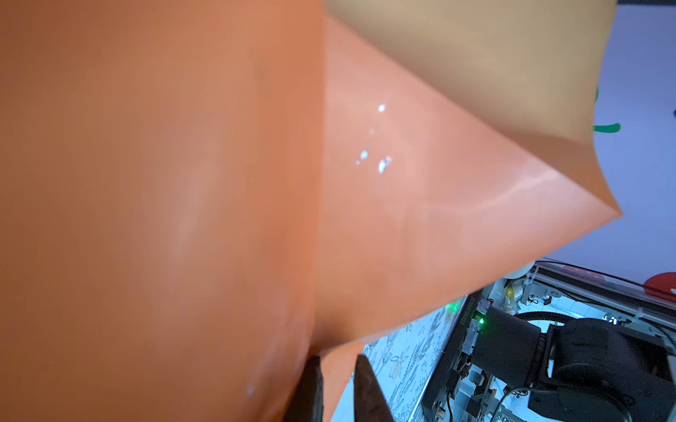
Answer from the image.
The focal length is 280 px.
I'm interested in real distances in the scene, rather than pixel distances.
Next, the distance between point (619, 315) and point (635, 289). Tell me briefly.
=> 0.052 meters or so.
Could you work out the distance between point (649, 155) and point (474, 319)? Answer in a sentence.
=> The distance is about 0.336 meters.
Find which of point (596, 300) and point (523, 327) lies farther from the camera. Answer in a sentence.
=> Point (596, 300) sits farther back.
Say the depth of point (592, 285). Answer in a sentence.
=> Point (592, 285) sits about 0.530 meters away.
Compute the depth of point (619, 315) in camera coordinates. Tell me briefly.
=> Roughly 0.497 meters.
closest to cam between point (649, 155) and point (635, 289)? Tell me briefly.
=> Closer: point (649, 155)
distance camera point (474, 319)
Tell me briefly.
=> Close to 0.282 meters.
